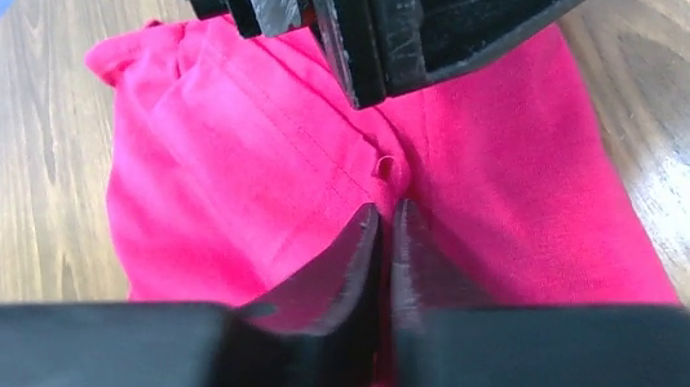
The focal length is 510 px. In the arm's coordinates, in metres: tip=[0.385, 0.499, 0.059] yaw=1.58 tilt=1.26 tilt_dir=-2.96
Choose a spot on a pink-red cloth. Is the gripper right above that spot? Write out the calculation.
Pink-red cloth: at (251, 158)
Going straight down, the gripper lands at: (422, 224)
Gap right in the picture ~ -0.061 m
Gap up in the picture ~ 0.028 m
Picture right, in the arm's axes = (cos(yaw), sin(yaw)) = (cos(1.58), sin(1.58)) = (-0.009, 1.000)
Picture up, in the arm's axes = (-sin(yaw), cos(yaw)) = (-1.000, -0.009)
Move = gap right * picture right + gap up * picture up = -0.061 * (-0.009, 1.000) + 0.028 * (-1.000, -0.009) = (-0.027, -0.061) m
Target = tip + move = (0.385, 0.499) + (-0.027, -0.061) = (0.358, 0.438) m
Length of the move = sqrt((-0.027)**2 + (-0.061)**2) = 0.067 m
Lined up (within 0.02 m)? 0.067 >= 0.02, so no
